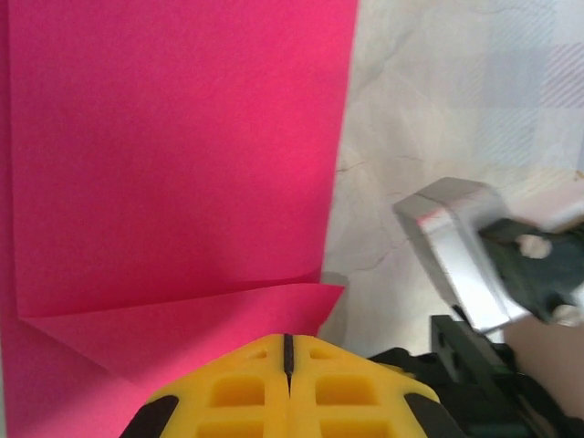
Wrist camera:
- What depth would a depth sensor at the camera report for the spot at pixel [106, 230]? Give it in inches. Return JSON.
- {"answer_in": 3.2}
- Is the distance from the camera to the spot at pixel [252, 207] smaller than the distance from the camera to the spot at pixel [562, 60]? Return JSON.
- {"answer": true}
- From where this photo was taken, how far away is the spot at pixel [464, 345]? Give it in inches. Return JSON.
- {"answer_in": 5.3}
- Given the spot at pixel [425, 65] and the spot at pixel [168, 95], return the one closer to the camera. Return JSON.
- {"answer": "spot at pixel [168, 95]"}
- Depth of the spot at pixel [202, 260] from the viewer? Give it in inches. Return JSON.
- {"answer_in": 4.0}
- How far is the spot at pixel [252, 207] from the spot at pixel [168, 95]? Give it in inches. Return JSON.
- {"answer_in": 1.6}
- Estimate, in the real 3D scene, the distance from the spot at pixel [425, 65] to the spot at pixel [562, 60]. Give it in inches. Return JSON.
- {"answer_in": 9.8}
